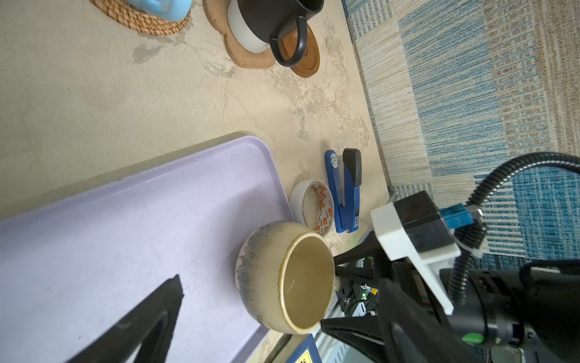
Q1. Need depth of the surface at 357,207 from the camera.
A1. 0.380 m.

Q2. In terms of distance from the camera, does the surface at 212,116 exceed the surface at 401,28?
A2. No.

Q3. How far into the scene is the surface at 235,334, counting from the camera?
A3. 0.233 m.

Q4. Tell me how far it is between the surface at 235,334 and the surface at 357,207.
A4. 0.271 m.

